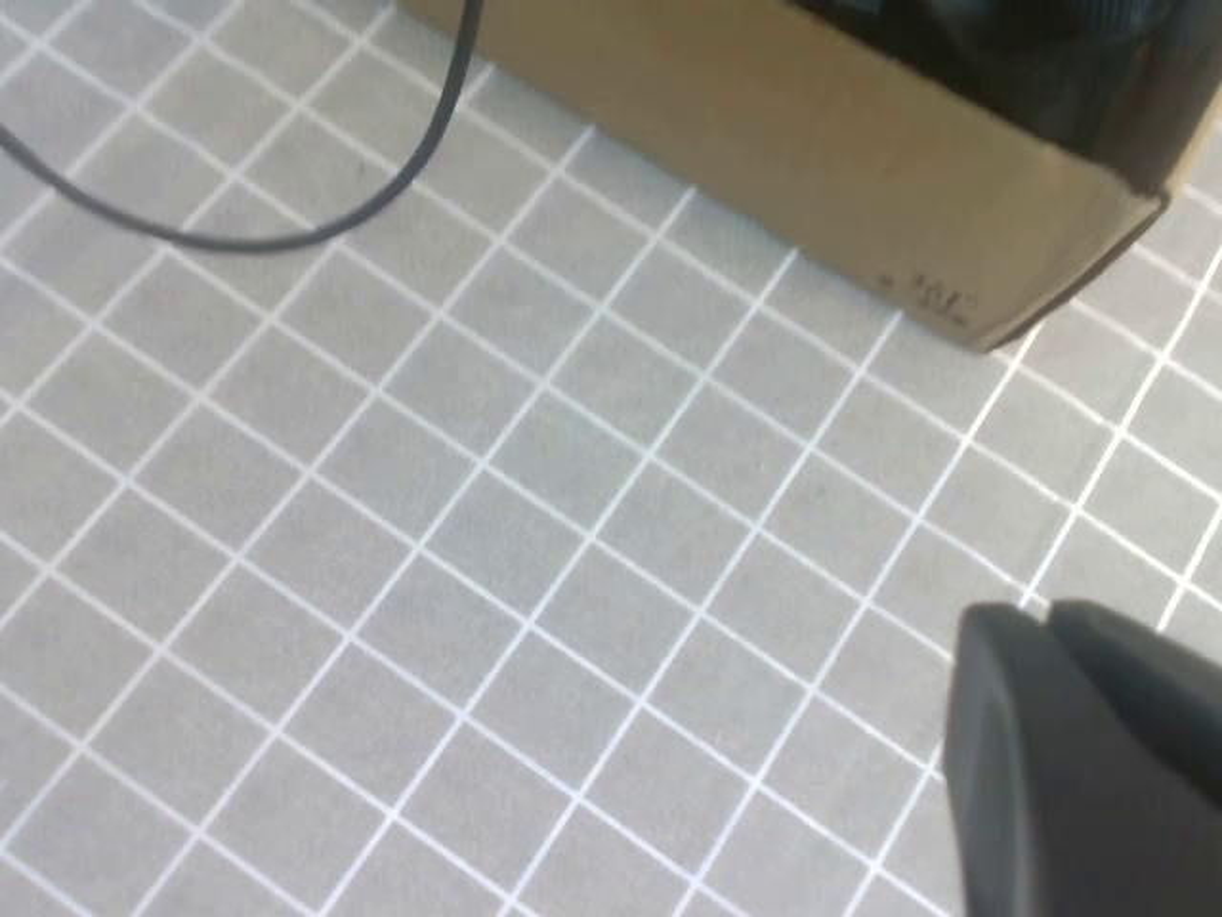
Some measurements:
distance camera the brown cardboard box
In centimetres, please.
38.5 cm

